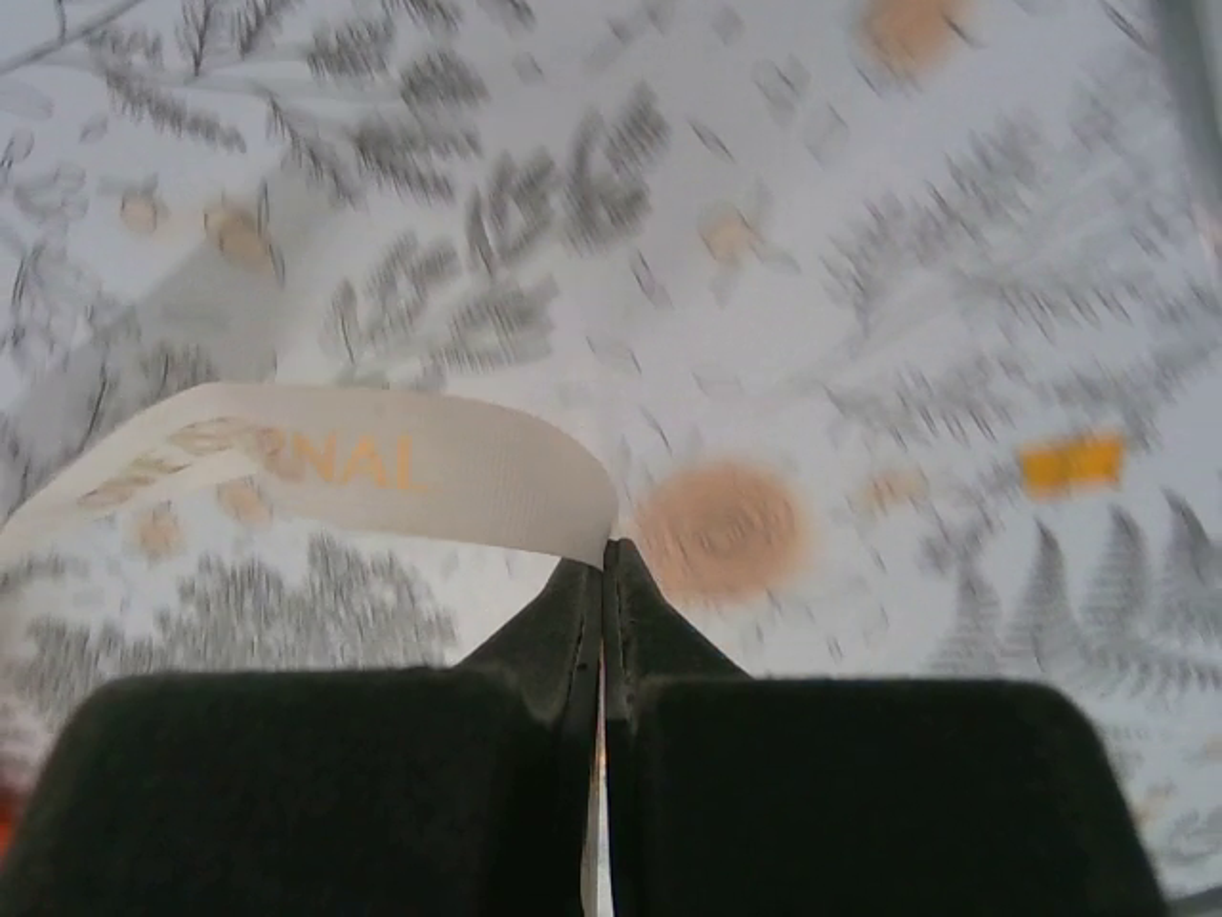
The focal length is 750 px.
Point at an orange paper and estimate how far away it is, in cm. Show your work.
Pixel: (1058, 467)
Opposite edges: (1024, 475), (1121, 456)
Size in pixels = sqrt((1121 - 1024)^2 + (475 - 456)^2) = 99 px
Actual size: about 2.3 cm
Depth = focal length * actual size / size in pixels = 750 * 2.3 / 99 = 17.4 cm
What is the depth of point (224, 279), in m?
0.158
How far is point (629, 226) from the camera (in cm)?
15.1
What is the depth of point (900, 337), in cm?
16.4
